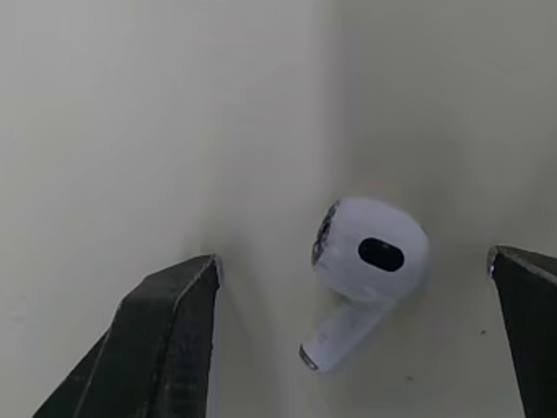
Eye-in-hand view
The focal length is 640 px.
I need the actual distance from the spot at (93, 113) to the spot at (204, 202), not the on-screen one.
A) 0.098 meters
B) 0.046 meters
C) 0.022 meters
C)
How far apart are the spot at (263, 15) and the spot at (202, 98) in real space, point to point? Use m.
0.015 meters.
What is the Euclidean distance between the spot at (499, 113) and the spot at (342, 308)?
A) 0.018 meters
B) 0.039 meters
B)
